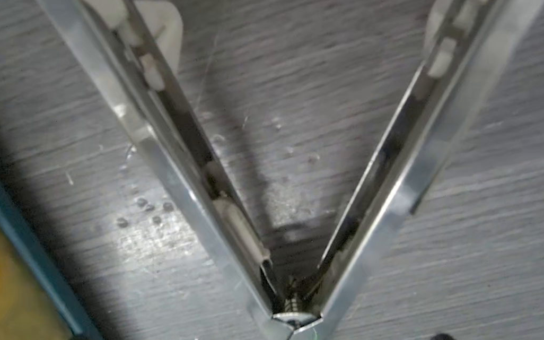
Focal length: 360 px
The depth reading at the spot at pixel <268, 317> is 117 millimeters.
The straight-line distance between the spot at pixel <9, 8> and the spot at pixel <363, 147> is 110 millimeters.
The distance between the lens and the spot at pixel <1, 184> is 121 millimeters.
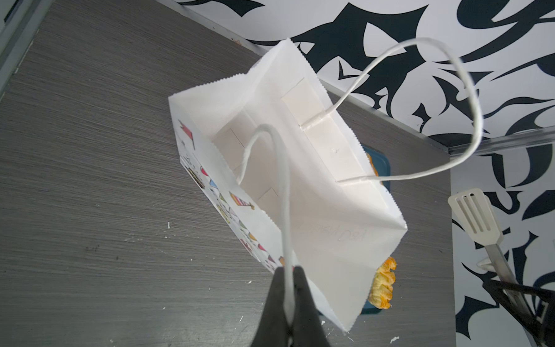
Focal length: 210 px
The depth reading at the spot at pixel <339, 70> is 535 millimeters.
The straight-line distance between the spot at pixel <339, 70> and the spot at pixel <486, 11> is 286 millimeters.
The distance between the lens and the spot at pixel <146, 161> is 363 millimeters.
